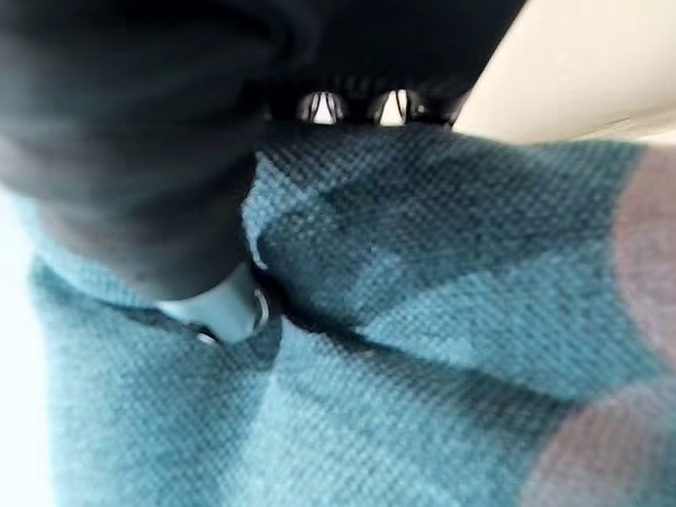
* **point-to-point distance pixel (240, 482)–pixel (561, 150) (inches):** 4.8
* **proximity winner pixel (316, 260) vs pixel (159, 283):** pixel (159, 283)
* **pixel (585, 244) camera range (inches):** 3.3
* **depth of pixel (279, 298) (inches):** 4.0
